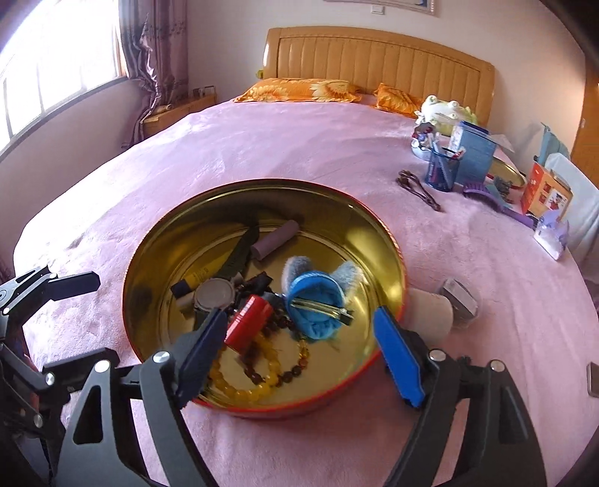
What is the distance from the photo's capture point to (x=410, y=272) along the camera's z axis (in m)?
0.291

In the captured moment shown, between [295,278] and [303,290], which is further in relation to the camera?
[295,278]

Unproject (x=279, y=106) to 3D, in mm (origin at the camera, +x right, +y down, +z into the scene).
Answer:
(-122, -745, 1030)

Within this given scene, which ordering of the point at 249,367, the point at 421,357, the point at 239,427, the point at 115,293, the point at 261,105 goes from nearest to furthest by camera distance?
1. the point at 421,357
2. the point at 239,427
3. the point at 249,367
4. the point at 115,293
5. the point at 261,105

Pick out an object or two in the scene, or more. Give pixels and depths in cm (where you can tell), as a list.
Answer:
- red cylinder (248, 324): 19.4 cm
- window (56, 71)
- tin (337, 209): 28.7 cm

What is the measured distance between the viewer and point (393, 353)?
0.088m

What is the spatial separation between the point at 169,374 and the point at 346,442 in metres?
0.171

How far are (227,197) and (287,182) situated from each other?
0.082 meters

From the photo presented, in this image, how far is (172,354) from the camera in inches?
2.80

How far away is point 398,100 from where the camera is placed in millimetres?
1042

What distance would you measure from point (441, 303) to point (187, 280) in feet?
0.939

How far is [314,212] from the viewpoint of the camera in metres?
0.310

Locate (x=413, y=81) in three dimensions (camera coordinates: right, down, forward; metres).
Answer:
(0.783, -1.182, 1.144)

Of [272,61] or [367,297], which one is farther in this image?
[272,61]

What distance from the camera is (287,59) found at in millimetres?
1341

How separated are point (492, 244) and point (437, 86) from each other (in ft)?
4.832

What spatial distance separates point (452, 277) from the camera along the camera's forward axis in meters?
0.291

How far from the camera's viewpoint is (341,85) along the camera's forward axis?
112.6 centimetres
